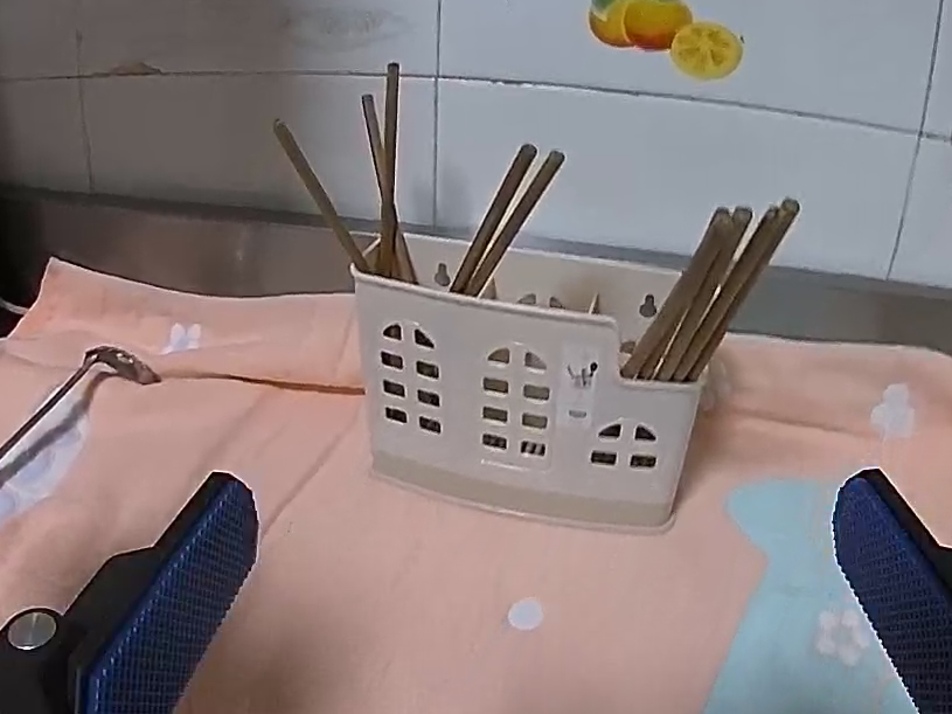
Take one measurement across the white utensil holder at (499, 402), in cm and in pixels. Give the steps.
Physical size ≈ 18.8 cm
Opposite edges: (361, 359), (697, 407)
Size in pixels = sqrt((697 - 361)^2 + (407 - 359)^2) = 339 px
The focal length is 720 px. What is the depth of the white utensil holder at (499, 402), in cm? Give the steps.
Depth = focal length * physical size / size in pixels = 720 * 18.8 / 339 = 39.9 cm
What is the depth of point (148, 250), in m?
0.53
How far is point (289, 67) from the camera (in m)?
0.48
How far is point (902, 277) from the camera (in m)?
0.47
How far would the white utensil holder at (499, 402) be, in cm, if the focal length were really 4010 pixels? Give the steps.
Depth = focal length * physical size / size in pixels = 4010 * 18.8 / 339 = 222.4 cm
